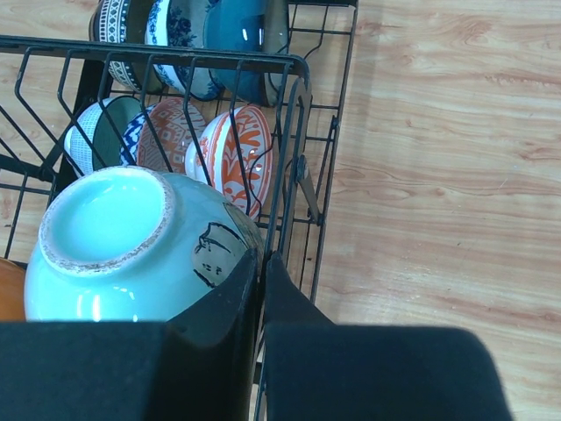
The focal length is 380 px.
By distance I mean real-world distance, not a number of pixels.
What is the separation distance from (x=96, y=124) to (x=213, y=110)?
0.149 m

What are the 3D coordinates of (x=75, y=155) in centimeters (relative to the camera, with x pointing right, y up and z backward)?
(-18.6, 5.0, -34.0)

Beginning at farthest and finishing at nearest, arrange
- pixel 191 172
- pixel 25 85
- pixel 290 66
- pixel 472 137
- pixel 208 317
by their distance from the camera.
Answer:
pixel 25 85
pixel 472 137
pixel 191 172
pixel 290 66
pixel 208 317

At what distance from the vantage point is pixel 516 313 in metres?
0.376

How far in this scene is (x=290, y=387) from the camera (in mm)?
31

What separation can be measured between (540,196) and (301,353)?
44.6 centimetres

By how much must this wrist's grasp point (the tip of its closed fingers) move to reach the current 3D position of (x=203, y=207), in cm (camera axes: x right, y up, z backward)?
(-2.6, 2.0, -1.0)

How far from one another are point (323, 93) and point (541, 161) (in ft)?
0.793

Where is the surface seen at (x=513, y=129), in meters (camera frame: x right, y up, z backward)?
(0.250, 0.087, -0.402)

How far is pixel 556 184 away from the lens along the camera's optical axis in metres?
0.388

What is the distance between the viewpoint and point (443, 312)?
15.17 inches

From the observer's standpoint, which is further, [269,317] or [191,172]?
[191,172]

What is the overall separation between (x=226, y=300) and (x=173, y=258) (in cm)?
5.4

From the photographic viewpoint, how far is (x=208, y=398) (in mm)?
56

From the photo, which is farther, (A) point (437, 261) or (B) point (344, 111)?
(B) point (344, 111)

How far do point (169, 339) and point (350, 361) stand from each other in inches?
0.72

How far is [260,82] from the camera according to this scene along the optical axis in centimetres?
34.6

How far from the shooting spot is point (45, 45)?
200mm

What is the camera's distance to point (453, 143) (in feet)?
1.340

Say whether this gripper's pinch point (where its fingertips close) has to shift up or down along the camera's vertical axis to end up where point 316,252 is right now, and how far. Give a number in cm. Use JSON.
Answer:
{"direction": "down", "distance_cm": 2.6}

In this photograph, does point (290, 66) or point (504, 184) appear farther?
point (504, 184)

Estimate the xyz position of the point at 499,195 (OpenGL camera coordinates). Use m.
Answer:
(0.229, 0.016, -0.394)

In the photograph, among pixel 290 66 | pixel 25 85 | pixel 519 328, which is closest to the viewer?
pixel 290 66

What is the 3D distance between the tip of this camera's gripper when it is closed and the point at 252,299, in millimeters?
55

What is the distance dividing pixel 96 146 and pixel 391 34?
0.343 m

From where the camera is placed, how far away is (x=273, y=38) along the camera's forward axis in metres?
0.339

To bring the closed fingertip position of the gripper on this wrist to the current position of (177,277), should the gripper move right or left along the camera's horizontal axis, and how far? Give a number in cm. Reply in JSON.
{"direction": "left", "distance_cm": 3.1}
